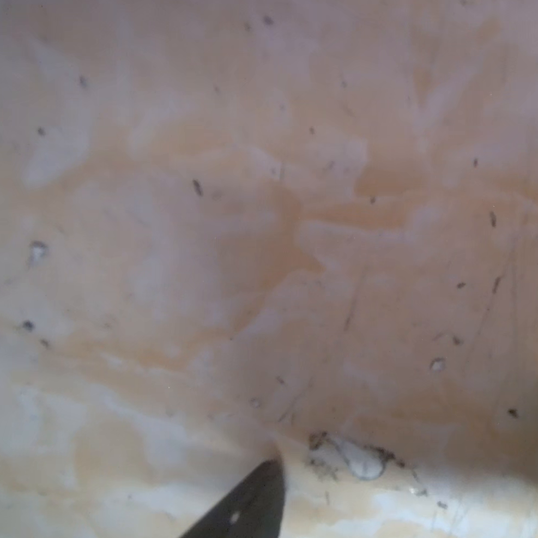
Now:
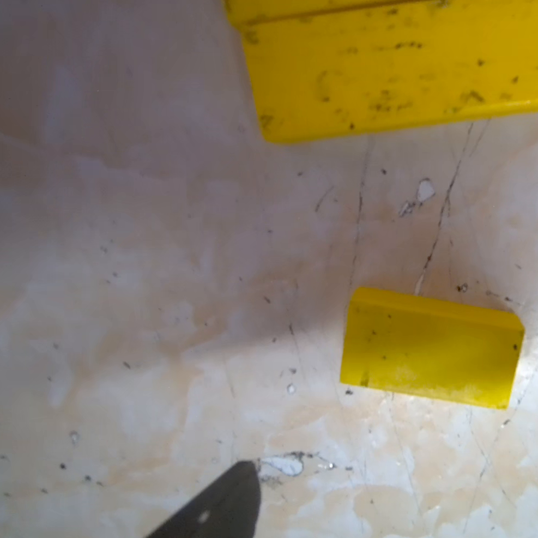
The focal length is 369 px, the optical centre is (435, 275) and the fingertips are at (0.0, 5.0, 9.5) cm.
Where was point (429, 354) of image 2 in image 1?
out of view
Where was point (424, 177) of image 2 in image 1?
out of view
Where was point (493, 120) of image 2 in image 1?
out of view
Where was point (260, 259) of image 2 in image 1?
[527, 149]
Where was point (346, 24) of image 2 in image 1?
out of view
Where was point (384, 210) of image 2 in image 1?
out of view
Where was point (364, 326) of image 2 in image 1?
out of view
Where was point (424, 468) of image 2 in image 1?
out of view
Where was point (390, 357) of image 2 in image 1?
out of view
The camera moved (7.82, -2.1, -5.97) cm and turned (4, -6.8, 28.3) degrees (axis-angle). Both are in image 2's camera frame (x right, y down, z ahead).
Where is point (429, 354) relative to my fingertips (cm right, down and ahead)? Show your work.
In image 1: out of view, so can't triangulate
Estimated depth ≈ 12.6 cm
Right of the camera ≈ -0.2 cm
Down from the camera ≈ 2.5 cm
From the fingertips = (right, down, depth) - fingertips = (-0.2, 2.5, 12.6) - (0.0, 5.0, 9.5) = (-0.2, -2.5, 3.1) cm
Between the fingers? no
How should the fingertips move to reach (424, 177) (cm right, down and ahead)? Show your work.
In image 1: out of view, so can't triangulate
Estimated depth ≈ 12.8 cm
Right of the camera ≈ -0.4 cm
Down from the camera ≈ -3.2 cm
From the fingertips = (right, down, depth) - fingertips = (-0.4, -3.2, 12.8) - (0.0, 5.0, 9.5) = (-0.4, -8.2, 3.3) cm
Between the fingers? no
